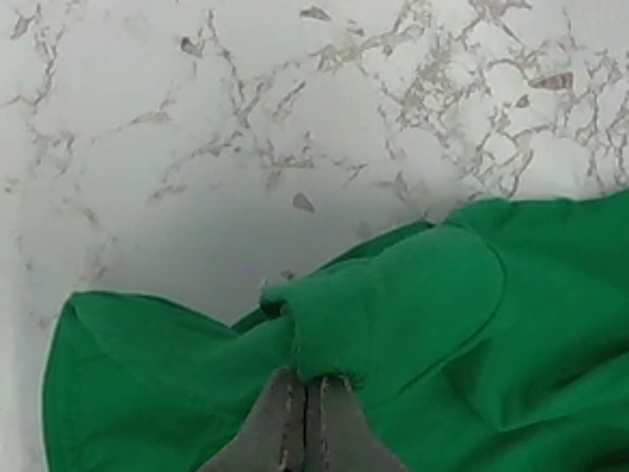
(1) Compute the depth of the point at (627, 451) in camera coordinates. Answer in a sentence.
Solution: The depth is 15.2 in.
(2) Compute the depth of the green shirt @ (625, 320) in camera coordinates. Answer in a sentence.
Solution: The depth is 15.4 in.
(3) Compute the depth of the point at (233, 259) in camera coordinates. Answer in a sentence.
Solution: The depth is 14.6 in.
